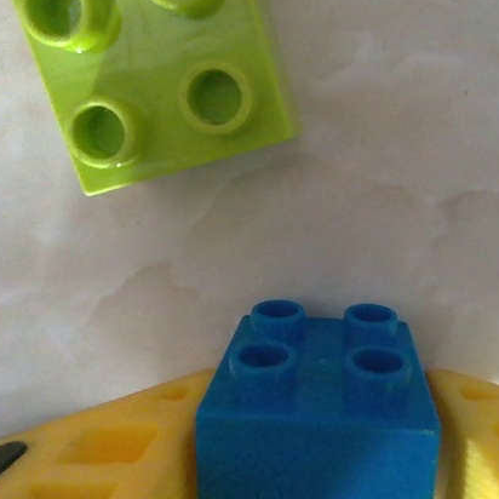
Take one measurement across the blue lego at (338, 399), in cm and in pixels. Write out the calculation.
Real size ~ 3.3 cm
Edge pixels: (202, 399), (431, 399)
Apparent size = 431 - 202 = 229 px
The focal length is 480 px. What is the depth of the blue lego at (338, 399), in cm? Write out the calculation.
Depth = focal length * real size / apparent size = 480 * 3.3 / 229 = 6.9 cm
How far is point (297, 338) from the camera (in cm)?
8.2
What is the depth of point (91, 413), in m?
0.071
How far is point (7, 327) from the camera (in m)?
0.094
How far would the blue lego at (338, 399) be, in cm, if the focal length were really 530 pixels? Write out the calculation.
Depth = focal length * real size / apparent size = 530 * 3.3 / 229 = 7.6 cm
